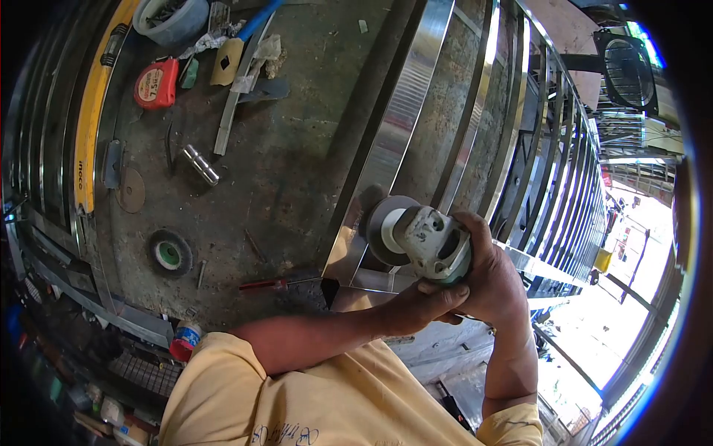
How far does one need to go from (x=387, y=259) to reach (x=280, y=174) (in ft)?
0.68

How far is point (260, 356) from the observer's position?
0.767ft

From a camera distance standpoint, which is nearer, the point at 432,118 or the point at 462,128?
the point at 462,128

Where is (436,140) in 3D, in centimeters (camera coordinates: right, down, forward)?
(17.6, -14.0, 39.4)

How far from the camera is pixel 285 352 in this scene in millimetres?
244

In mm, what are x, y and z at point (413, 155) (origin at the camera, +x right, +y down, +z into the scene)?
(127, -106, 392)

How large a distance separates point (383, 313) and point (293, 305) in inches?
8.93

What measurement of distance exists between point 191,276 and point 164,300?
109mm

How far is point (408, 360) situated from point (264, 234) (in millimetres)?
2033

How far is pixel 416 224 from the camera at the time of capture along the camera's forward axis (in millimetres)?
241

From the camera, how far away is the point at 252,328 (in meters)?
0.26

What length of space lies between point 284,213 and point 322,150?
0.12 metres

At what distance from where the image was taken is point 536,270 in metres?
0.93

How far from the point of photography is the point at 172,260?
33.0 centimetres

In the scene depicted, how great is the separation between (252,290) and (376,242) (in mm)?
258

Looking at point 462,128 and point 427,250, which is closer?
point 427,250

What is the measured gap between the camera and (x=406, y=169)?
1.303ft

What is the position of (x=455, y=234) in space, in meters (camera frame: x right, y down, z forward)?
(0.126, 0.023, 0.235)

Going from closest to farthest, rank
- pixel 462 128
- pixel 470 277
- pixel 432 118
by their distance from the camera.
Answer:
pixel 470 277
pixel 462 128
pixel 432 118

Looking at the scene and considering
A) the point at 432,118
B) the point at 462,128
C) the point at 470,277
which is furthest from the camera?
the point at 432,118

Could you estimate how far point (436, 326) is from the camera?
1.76 meters

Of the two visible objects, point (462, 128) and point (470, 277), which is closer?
point (470, 277)

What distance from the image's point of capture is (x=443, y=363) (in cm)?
203.4
